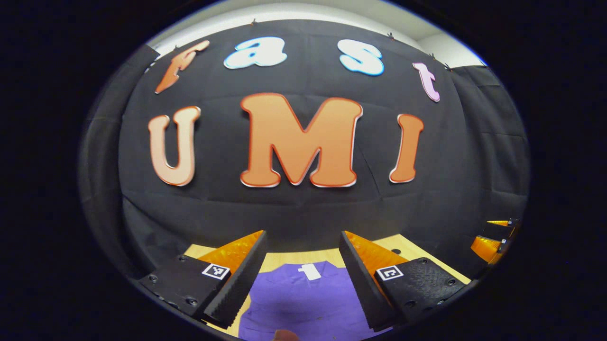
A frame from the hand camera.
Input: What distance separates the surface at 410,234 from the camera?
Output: 69.6cm
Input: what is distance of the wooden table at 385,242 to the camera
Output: 61.5cm
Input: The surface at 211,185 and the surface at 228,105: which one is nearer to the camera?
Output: the surface at 228,105
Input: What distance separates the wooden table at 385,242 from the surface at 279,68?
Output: 97.2cm
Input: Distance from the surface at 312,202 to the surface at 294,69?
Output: 54.0cm
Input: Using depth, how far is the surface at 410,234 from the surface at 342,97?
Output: 93.1cm
